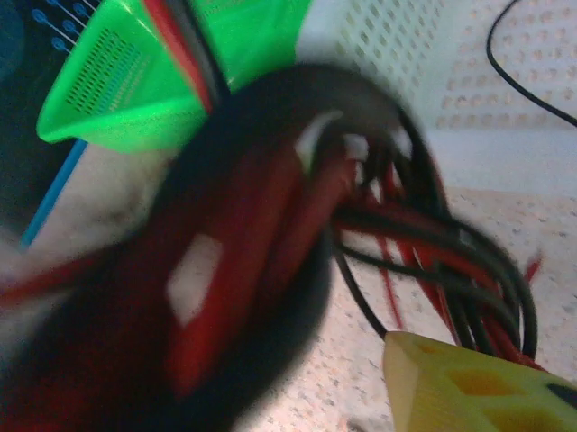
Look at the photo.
Compute the depth of the spot at column 16, row 184 in camera coordinates. A rough figure will do.
Close to 58 centimetres.
Is the spot at column 459, row 82 in front of the spot at column 49, row 16, as seen from the camera?
yes
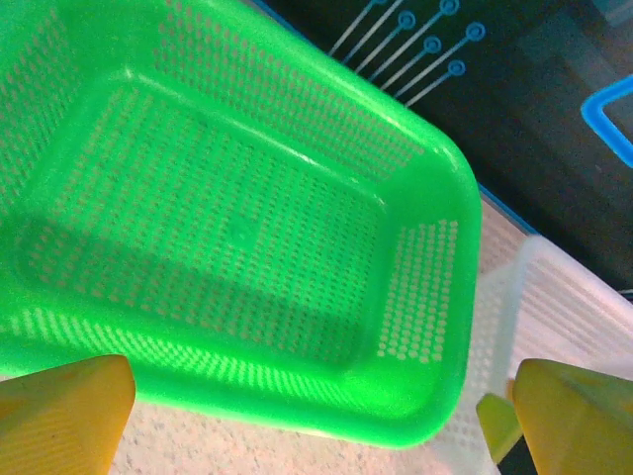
Compute the depth of the spot at column 275, row 164 in camera coordinates. A rough figure will do.
Close to 37 centimetres.
Is the spot at column 501, row 212 in front of the spot at column 442, row 412, as seen from the camera?
no
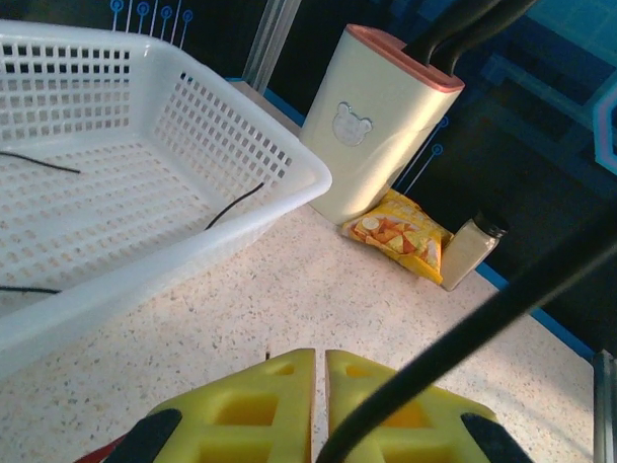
Compute the depth of the spot at column 108, row 238 in camera coordinates. A rough figure will do.
Close to 33 centimetres.
Is the spot at column 512, row 310 in front of the spot at column 400, row 199, as seen from the camera?
yes
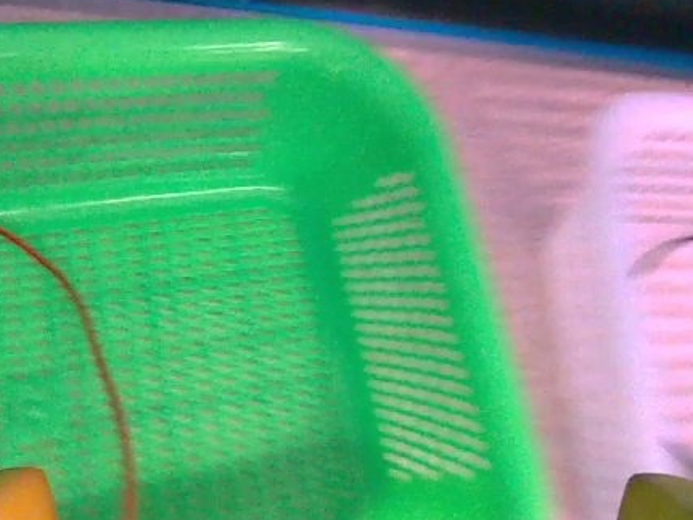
Compute the depth of the spot at column 473, row 480 in camera coordinates. A rough figure will do.
Close to 25 centimetres.
Is the spot at column 307, row 213 in front of the spot at column 385, row 92, as seen from the camera?
no
